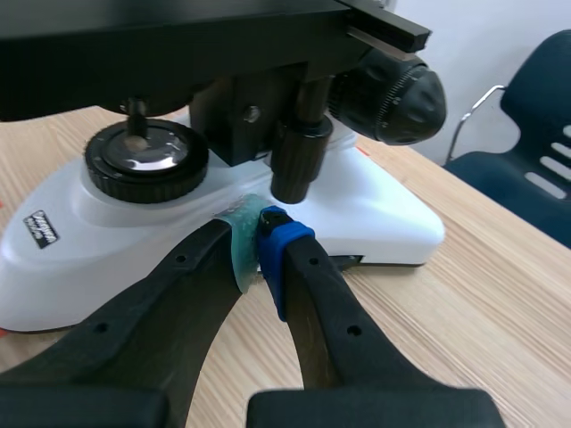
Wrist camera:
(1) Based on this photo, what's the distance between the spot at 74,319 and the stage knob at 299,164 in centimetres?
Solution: 14.4 centimeters
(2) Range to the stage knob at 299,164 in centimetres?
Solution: 16.9 centimeters
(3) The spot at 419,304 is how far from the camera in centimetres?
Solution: 25.7 centimeters
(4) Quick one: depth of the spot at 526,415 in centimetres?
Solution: 21.4 centimeters
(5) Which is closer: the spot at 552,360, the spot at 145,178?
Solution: The spot at 145,178
